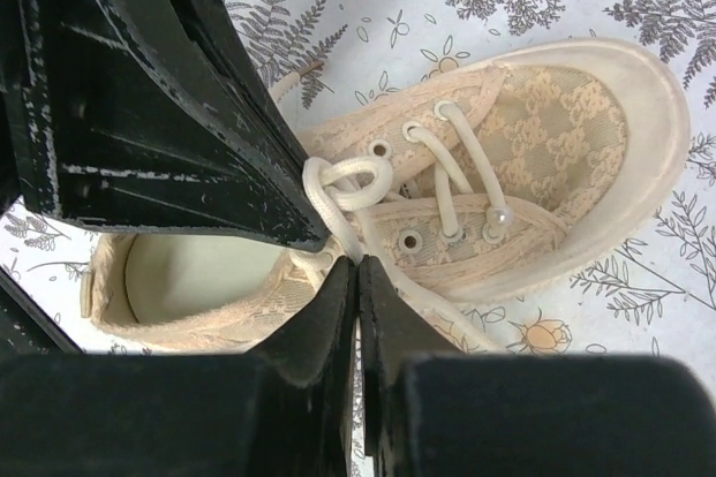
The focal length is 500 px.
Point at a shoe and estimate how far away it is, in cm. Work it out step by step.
Position in the image: (548, 128)
Edges: (133, 339), (689, 130)
Apparent size = sqrt((689 - 133)**2 + (339 - 130)**2) = 594 px
Physical size ~ 21.7 cm
Depth = focal length * physical size / apparent size = 500 * 21.7 / 594 = 18.3 cm
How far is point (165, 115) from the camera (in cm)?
13.0
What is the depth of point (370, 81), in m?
0.256
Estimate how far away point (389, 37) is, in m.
0.258
